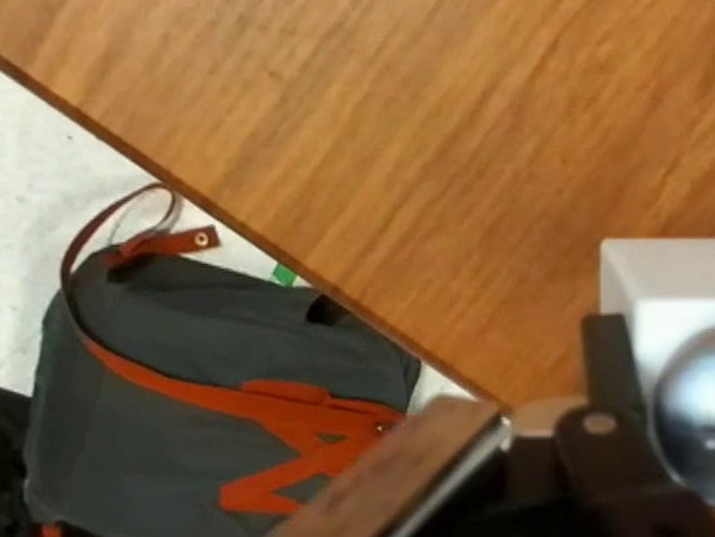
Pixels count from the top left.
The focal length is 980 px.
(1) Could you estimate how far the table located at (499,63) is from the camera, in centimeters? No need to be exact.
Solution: Around 22 centimeters.
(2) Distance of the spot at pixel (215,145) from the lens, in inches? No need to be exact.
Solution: Maybe 9 inches.
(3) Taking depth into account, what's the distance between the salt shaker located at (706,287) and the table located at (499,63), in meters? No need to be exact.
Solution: Straight line: 0.09 meters.
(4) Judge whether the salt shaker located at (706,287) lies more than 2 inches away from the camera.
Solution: yes
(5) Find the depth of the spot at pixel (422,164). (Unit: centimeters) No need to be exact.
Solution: Maybe 23 centimeters.
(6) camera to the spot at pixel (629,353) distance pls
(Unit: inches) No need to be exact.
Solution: Roughly 6 inches from the viewpoint.
